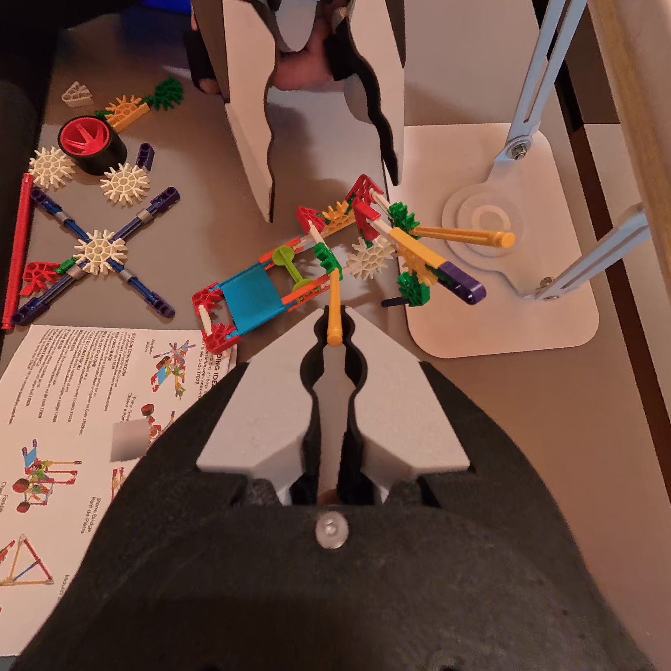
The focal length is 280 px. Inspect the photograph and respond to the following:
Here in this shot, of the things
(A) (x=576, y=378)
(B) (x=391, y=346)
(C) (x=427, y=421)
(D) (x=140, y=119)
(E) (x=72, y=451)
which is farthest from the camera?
(D) (x=140, y=119)

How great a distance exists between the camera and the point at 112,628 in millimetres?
39

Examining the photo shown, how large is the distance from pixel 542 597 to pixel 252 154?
20.8 cm

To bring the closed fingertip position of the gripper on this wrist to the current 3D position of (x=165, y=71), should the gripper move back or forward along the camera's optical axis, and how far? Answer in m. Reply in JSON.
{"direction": "forward", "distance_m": 0.121}

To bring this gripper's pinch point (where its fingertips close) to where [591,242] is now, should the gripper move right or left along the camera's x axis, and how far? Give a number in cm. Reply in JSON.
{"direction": "right", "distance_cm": 23.8}

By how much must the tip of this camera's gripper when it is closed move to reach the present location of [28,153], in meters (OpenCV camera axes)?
(-0.263, -0.140, 0.088)

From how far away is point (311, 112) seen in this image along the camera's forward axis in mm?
274

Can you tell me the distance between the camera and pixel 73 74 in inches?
10.48

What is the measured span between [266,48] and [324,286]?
13.1 cm

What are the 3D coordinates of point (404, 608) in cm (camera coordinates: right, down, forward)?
(1.0, 4.0, 4.1)

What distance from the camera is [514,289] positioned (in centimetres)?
24.5

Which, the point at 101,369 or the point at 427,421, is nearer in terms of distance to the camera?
the point at 427,421

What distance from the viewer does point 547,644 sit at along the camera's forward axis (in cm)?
3.8

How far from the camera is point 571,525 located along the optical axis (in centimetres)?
21.2

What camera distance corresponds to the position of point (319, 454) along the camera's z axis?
7.99 inches

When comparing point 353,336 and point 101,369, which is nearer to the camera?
point 353,336

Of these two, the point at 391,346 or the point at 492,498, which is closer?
the point at 492,498

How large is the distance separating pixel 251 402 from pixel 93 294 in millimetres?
232

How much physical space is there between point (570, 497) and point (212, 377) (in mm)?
285

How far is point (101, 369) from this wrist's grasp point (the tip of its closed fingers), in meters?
0.18

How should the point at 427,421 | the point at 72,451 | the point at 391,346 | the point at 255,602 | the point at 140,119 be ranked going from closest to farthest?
the point at 255,602 < the point at 427,421 < the point at 391,346 < the point at 72,451 < the point at 140,119

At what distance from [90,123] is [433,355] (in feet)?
1.15

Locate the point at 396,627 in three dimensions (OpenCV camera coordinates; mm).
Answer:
(9, 41, 39)

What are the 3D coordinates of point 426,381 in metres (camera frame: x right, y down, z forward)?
(0.028, 0.014, 0.087)

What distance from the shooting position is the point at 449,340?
0.766 ft

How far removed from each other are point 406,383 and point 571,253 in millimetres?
271

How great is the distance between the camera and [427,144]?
27.1cm
